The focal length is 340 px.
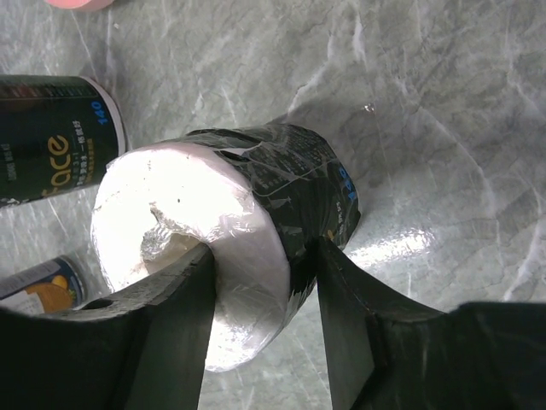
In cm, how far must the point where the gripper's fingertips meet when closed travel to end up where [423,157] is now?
9.5

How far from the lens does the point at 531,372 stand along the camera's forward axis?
0.029 meters

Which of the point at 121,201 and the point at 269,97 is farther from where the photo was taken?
the point at 269,97

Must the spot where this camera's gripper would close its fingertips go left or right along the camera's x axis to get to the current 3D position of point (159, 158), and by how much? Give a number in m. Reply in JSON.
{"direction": "left", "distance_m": 0.039}

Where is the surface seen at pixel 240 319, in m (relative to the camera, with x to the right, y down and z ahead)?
(-0.015, 0.044, 0.128)

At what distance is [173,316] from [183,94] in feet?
0.669

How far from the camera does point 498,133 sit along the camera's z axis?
155mm

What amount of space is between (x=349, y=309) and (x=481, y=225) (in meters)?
0.129

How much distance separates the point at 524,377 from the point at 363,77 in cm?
17.3

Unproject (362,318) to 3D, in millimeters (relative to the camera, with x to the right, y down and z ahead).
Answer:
(16, 22, 63)

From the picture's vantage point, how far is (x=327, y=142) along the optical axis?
20.1 cm

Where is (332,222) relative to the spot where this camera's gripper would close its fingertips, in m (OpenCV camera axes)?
(0.030, -0.009, 0.007)

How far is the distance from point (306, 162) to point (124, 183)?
78 mm

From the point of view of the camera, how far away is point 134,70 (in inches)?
10.61

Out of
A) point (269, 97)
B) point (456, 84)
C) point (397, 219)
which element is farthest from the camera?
point (269, 97)

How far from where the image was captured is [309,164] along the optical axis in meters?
0.156

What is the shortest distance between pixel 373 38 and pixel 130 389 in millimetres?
178

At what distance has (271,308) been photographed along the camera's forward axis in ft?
0.396

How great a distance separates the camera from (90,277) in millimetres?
422

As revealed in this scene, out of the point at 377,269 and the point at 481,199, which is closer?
the point at 481,199

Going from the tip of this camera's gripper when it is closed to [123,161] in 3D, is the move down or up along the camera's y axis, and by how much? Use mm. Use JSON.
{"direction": "up", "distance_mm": 35}

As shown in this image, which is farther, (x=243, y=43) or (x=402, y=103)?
(x=243, y=43)

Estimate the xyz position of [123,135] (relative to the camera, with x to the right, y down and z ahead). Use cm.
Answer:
(-13.9, -6.0, 29.7)

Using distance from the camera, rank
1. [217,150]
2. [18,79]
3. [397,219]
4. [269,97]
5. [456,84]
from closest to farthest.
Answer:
[217,150] < [456,84] < [397,219] < [269,97] < [18,79]

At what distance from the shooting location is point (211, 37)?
22.2 cm

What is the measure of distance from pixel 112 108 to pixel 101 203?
7.11 inches

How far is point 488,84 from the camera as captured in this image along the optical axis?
0.496ft
